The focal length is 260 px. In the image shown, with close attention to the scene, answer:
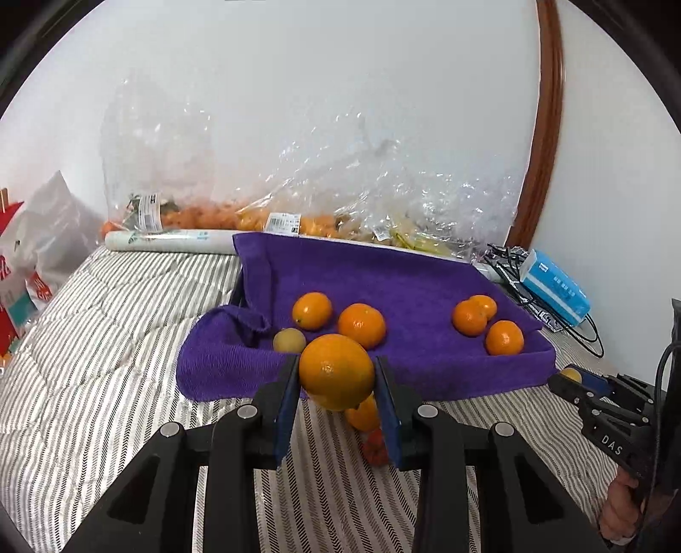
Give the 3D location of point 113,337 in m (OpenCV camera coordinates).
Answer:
(-0.204, 0.039, 0.172)

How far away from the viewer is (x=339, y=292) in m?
0.294

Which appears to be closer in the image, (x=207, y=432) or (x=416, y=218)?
(x=207, y=432)

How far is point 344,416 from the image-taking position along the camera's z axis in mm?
169

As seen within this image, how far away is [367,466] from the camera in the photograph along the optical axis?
0.453 ft

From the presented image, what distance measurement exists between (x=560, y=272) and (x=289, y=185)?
0.511 metres

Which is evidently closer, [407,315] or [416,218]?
[407,315]

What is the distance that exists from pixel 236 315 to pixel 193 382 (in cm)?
5.9

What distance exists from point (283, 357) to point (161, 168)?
29.1 cm

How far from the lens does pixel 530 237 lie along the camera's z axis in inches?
23.20

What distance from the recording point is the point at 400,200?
423 mm

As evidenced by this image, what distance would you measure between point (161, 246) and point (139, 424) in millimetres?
261

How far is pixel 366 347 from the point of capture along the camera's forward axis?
0.702ft

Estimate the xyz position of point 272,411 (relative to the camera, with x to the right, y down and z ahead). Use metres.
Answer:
(-0.021, 0.038, 0.078)

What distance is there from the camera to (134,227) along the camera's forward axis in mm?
274

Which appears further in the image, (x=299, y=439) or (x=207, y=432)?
(x=299, y=439)

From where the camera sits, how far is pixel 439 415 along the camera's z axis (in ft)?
0.240

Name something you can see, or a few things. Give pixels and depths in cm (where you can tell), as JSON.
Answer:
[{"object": "large round orange", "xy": [336, 370], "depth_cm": 9.8}, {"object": "purple terry towel", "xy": [404, 289], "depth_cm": 32.7}, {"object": "grey-and-white striped quilt", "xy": [106, 340]}, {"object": "white wall", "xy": [299, 86], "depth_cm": 34.6}]
